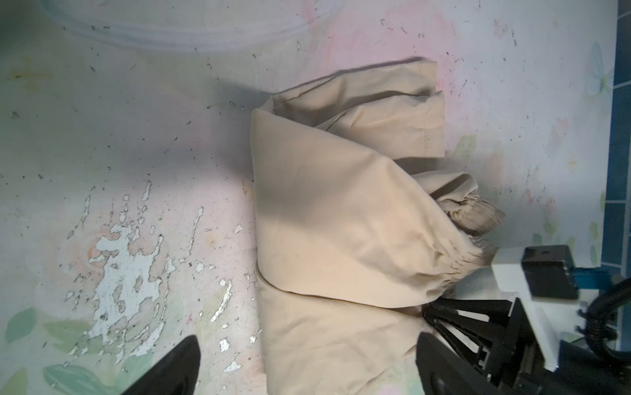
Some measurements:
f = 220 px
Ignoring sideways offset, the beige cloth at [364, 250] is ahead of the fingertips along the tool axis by 0.097 m.
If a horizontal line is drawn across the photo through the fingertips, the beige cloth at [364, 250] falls above it.
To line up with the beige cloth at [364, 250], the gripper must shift right.
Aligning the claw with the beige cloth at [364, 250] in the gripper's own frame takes 0.052 m right and 0.025 m down.
